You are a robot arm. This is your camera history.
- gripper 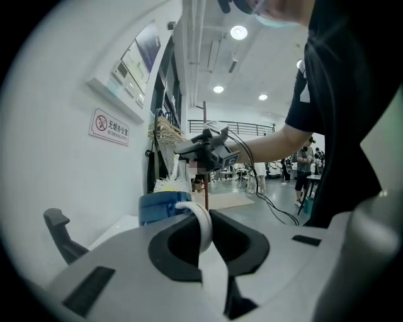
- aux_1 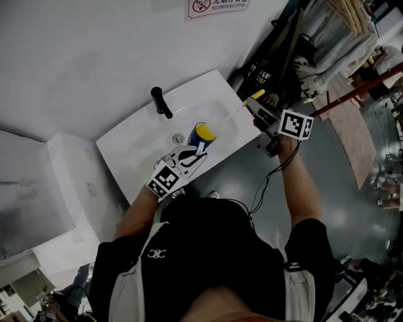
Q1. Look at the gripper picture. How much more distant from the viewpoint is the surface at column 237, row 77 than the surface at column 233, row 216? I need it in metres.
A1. 1.78 metres

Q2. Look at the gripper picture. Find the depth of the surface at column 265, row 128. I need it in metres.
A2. 5.51 metres

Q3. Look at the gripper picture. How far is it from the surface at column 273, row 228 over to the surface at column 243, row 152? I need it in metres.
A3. 1.57 metres

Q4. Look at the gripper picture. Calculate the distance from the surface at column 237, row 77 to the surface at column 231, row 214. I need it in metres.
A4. 5.27 metres

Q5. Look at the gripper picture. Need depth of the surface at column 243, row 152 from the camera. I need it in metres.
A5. 0.27 metres

